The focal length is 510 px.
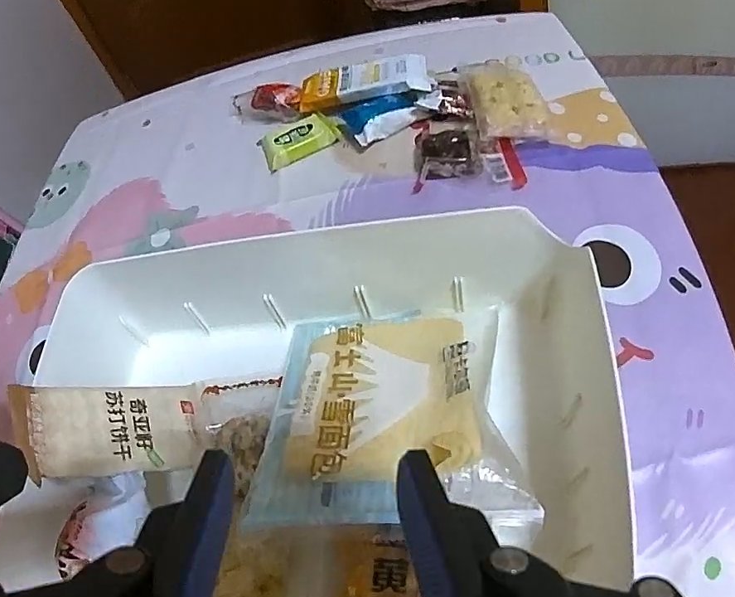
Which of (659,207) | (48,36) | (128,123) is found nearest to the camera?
(659,207)

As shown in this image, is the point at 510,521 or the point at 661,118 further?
the point at 661,118

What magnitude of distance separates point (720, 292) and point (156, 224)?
3.856 feet

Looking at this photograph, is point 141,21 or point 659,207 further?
point 141,21

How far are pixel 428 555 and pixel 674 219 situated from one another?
1.126 feet

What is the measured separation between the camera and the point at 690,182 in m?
1.168

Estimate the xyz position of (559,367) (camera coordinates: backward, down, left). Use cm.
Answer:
(-27.2, 3.8, -11.0)

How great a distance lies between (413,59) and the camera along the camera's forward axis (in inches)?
17.04

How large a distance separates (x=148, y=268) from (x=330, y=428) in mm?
159

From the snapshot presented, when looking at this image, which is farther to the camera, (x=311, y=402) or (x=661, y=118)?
(x=661, y=118)

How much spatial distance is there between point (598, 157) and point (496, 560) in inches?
14.83

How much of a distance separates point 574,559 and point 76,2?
1.844 metres

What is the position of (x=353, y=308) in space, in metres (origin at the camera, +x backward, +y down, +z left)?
(-0.323, 0.007, 0.009)

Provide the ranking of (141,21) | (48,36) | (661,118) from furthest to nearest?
(141,21) > (48,36) > (661,118)

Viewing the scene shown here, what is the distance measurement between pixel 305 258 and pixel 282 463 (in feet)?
0.384

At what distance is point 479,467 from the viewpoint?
208mm

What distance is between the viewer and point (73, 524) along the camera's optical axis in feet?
0.732

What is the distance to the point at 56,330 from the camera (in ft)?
0.911

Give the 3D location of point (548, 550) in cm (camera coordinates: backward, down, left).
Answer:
(-22.9, 12.8, -9.8)

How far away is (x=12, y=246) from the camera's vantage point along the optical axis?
0.702 meters

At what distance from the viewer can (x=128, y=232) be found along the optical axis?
17.59 inches

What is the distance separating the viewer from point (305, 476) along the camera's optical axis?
22.1 cm

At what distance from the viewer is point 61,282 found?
43.5 cm
